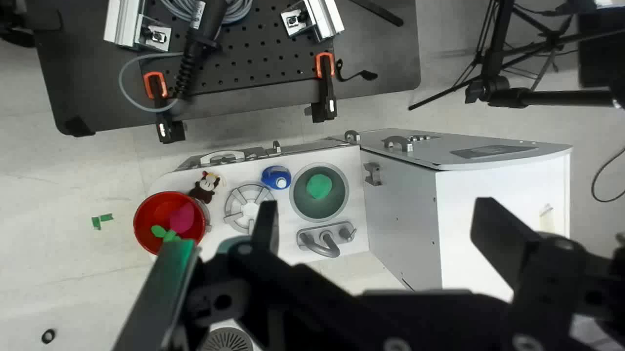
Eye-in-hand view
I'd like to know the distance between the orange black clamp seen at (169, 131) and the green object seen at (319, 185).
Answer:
48.5 centimetres
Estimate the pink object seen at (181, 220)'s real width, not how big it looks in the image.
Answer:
It measures about 5.8 centimetres.
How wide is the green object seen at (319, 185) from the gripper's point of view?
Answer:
Roughly 6.5 centimetres.
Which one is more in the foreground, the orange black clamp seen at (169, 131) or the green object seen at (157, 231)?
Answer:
The orange black clamp is the nearer one.
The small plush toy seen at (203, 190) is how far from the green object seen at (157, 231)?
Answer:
Somewhere around 14.1 centimetres.
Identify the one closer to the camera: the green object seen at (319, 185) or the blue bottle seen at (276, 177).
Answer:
The blue bottle is in front.
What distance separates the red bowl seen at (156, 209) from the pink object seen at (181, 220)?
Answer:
Approximately 6.1 centimetres.
